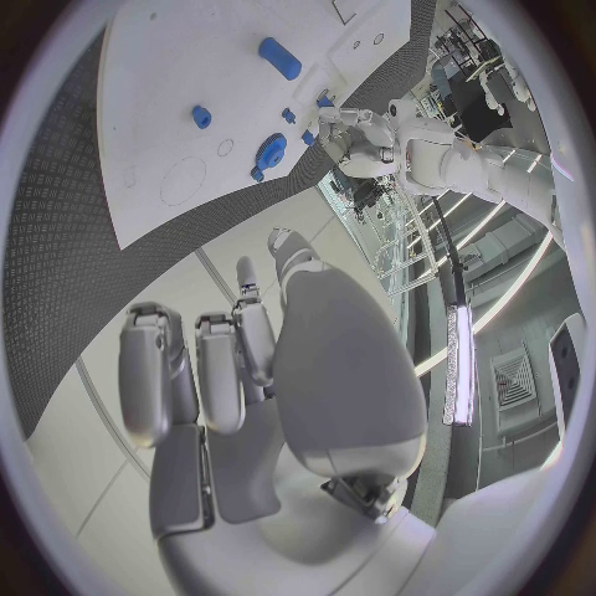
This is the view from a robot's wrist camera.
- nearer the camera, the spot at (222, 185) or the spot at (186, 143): spot at (186, 143)
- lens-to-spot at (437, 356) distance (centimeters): 120
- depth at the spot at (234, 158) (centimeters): 20
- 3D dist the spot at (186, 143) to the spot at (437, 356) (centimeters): 192
